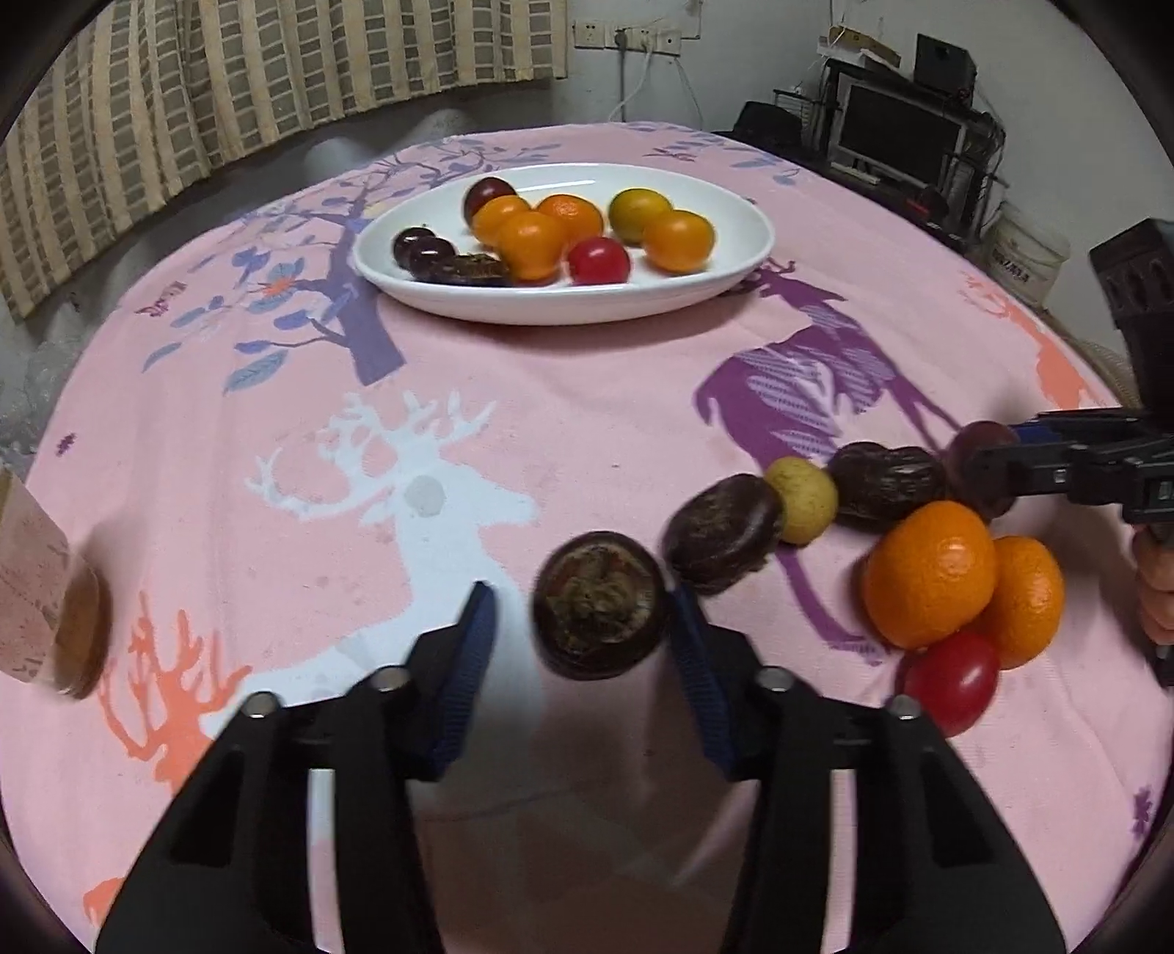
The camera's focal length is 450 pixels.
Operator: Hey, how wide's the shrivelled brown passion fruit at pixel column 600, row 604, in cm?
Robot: about 3.5 centimetres
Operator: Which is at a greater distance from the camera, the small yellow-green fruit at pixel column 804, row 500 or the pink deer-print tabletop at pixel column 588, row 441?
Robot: the pink deer-print tabletop
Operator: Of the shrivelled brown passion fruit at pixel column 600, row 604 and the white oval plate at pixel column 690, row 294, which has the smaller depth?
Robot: the shrivelled brown passion fruit
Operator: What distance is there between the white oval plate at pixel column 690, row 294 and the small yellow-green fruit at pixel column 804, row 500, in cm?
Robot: about 10.4 centimetres
